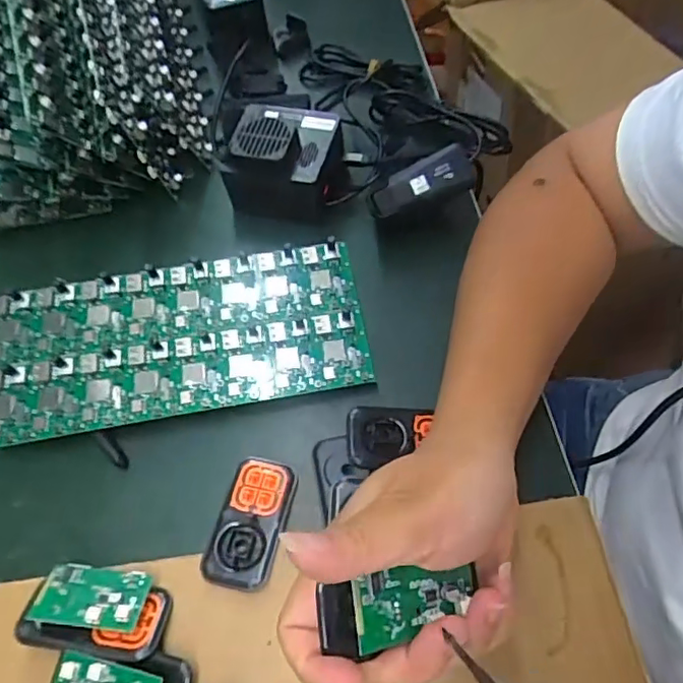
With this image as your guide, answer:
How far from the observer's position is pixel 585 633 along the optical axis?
31.1 cm

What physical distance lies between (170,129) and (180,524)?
0.294 meters

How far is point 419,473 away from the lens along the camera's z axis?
247mm

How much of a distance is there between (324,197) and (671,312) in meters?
0.411

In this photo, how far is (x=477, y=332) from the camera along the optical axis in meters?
0.335

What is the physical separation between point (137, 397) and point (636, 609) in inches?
14.16

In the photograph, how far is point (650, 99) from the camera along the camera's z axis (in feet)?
1.117

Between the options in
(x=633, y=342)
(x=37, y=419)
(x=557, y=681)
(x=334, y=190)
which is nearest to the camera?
(x=557, y=681)

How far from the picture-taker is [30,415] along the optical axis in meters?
0.374

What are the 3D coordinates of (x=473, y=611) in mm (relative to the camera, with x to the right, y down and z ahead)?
(53, 108, 235)

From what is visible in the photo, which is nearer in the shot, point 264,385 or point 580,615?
point 580,615

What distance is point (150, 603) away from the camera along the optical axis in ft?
1.051

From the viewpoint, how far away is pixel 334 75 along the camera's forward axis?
0.516 m

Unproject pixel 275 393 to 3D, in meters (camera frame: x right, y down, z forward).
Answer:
(-0.042, 0.034, 0.377)

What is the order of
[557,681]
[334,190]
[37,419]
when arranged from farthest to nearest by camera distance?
1. [334,190]
2. [37,419]
3. [557,681]

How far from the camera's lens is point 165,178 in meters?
0.464

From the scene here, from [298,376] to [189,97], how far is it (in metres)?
0.285

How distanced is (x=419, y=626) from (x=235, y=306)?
0.242 meters

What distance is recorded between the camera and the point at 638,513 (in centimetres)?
41.4

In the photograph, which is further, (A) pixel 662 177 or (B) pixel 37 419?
(B) pixel 37 419

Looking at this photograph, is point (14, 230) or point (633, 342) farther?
point (633, 342)

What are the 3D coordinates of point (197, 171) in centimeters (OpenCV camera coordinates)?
(-11.7, -13.9, 47.7)

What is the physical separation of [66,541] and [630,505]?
38.5 centimetres
